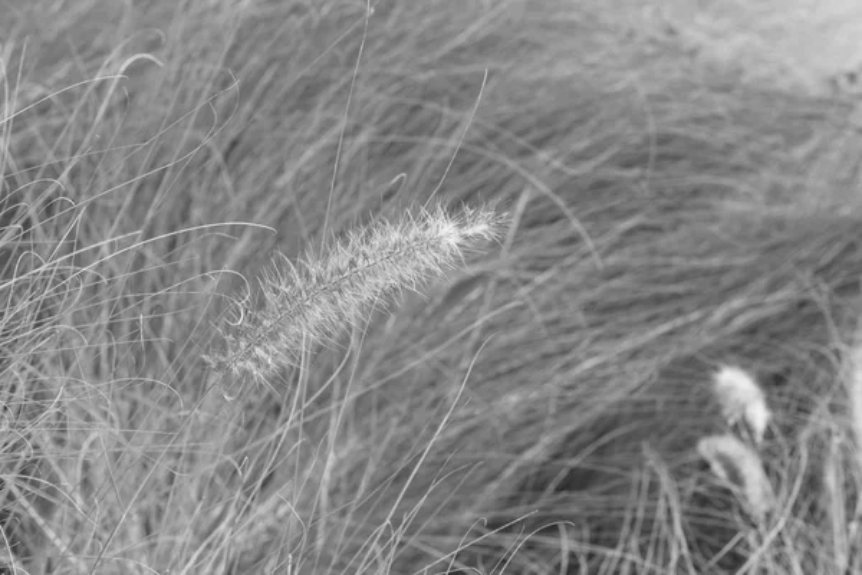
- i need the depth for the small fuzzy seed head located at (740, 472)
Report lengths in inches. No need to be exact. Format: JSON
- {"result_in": 44}
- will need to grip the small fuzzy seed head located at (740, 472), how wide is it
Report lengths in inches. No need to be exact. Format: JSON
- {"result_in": 1}
